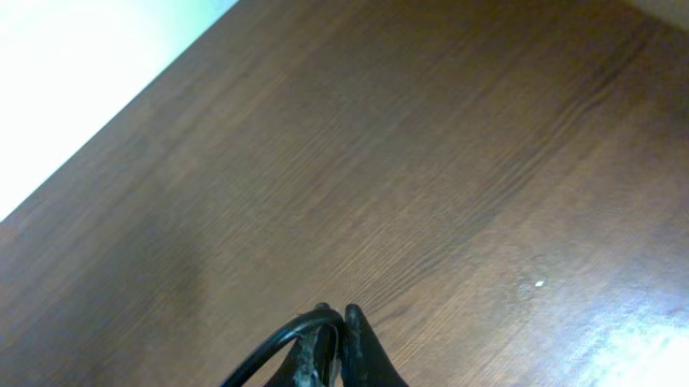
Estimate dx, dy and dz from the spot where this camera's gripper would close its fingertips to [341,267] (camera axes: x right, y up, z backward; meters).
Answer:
(0.001, -0.037, -0.241)

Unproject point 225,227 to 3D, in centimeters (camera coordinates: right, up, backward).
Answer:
(-12.3, -3.7, -37.2)

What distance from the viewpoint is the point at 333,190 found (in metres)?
0.360

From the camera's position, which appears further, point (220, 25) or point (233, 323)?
point (220, 25)

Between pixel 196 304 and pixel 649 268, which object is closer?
pixel 649 268

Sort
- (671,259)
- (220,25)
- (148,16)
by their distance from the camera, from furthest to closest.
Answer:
(220,25)
(148,16)
(671,259)

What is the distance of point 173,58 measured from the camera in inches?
18.06

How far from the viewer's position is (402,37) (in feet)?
1.313

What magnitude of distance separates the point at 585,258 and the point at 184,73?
1.596 feet

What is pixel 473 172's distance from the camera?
0.338 meters

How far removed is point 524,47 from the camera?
36.6cm

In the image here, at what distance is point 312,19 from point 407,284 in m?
0.334

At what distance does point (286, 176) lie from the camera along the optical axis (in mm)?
376

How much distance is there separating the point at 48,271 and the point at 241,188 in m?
0.249

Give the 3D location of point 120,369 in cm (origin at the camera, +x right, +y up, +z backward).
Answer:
(-22.3, -17.8, -34.8)

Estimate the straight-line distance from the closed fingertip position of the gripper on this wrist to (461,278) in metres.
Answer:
0.245

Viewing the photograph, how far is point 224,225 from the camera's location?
37.3 centimetres

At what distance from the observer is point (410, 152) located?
0.356 m

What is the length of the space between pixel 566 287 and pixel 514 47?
0.808ft

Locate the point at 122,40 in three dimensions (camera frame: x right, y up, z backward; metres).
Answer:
(-0.253, 0.176, -0.399)

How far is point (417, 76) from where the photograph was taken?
14.98 inches

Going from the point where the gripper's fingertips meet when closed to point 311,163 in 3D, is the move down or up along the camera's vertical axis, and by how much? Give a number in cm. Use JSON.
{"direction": "up", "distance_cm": 6.5}

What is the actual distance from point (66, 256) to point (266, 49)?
1.116 feet

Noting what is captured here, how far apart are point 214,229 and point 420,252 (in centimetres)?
21.5

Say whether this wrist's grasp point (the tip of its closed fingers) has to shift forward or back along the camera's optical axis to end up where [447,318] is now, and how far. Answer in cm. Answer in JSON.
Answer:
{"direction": "forward", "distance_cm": 20.9}

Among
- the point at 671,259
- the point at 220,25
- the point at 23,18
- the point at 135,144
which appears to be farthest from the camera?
the point at 220,25

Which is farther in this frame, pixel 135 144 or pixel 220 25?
pixel 220 25
